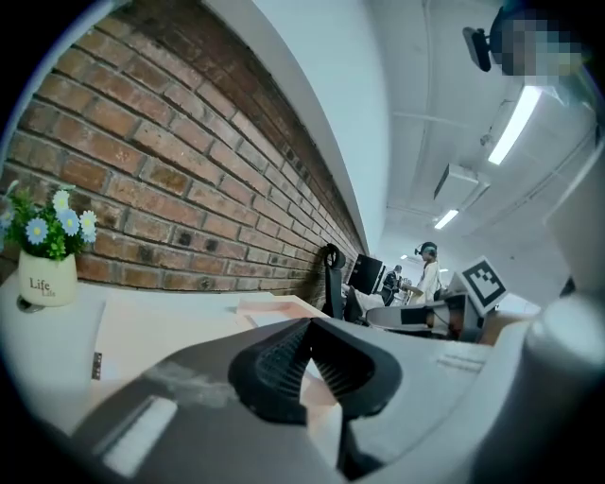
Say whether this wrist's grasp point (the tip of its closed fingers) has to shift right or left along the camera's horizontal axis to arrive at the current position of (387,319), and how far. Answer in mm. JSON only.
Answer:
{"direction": "right", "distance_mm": 92}

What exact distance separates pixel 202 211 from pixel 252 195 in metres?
0.164

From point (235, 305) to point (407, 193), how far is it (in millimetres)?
3523

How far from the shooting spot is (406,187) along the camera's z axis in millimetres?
2494

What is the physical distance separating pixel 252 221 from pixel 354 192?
0.641 m

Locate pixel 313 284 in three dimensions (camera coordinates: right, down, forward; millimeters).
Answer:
(55, 294, 1031)

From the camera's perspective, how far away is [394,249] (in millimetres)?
3699

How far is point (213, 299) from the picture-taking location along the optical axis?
36.0cm

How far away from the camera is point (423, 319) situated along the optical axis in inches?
4.80

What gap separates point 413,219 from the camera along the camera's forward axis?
10.410 feet

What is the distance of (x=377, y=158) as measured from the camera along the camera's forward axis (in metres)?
1.119

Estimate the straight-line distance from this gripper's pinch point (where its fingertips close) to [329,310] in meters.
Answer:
0.720

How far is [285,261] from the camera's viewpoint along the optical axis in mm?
674

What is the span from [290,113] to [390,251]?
422.0 cm

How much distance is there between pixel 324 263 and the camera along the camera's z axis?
1017 mm

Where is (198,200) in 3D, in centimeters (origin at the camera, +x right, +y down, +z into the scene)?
(-26.5, -10.8, 29.8)

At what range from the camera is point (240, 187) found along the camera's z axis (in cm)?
38.5

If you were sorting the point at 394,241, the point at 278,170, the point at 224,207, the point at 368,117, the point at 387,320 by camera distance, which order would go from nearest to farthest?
the point at 387,320 → the point at 224,207 → the point at 278,170 → the point at 368,117 → the point at 394,241

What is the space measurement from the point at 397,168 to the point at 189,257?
3.124 meters

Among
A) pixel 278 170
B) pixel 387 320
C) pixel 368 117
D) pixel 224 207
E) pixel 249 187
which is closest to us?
pixel 387 320

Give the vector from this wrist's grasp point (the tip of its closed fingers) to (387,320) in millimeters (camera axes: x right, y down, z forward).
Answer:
(91, 41, 39)

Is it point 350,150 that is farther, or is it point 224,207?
point 350,150

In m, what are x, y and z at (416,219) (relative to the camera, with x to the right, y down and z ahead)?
(2.843, -0.636, 3.117)

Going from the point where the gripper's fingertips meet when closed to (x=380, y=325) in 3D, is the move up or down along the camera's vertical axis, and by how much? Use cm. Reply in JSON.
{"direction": "down", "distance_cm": 4.7}

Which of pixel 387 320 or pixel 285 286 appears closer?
pixel 387 320

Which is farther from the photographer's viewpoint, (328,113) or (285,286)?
(285,286)

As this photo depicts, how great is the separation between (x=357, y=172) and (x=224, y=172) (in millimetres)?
719
